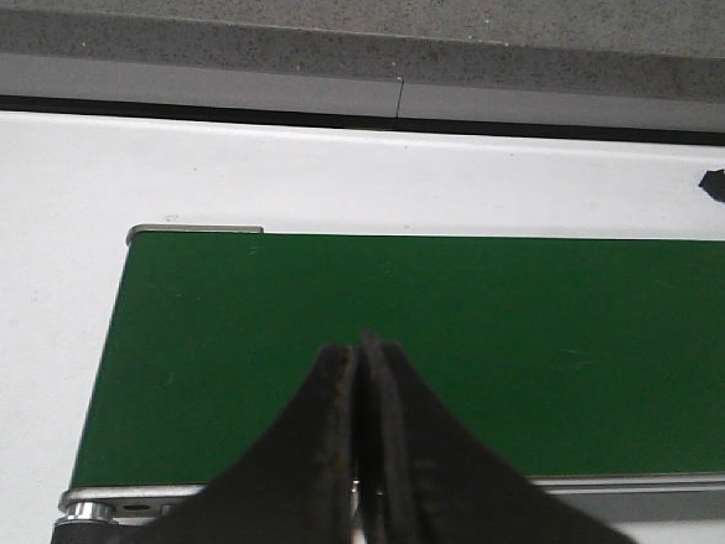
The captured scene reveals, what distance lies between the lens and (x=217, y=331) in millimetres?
325

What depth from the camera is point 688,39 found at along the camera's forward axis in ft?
1.655

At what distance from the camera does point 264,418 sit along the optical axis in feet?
0.975

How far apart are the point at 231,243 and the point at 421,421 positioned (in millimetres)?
295

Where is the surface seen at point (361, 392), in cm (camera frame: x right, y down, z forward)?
(0.0, 2.1, 10.8)

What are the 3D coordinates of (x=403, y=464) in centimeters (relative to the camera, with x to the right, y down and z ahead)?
(0.5, 2.2, 7.2)

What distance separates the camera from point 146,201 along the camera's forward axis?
468mm

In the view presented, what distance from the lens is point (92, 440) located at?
0.284 metres

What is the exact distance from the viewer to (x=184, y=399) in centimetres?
30.0

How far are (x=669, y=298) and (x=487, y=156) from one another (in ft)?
0.721

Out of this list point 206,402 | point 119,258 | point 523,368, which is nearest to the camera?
point 206,402

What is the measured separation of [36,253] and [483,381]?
1.044ft

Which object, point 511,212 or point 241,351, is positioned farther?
point 511,212

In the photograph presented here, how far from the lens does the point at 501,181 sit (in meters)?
0.520

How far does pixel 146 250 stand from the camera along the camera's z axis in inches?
13.86

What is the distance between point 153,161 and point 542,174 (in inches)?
13.01

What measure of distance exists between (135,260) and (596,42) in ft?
1.281

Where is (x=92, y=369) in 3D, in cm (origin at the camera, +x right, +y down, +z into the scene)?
(-16.6, 6.0, 37.7)

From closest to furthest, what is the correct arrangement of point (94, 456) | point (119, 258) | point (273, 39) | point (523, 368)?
point (94, 456), point (523, 368), point (119, 258), point (273, 39)

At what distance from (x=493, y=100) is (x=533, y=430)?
1.059 ft

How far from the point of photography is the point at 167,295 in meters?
0.336

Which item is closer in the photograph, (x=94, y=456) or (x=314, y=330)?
(x=94, y=456)
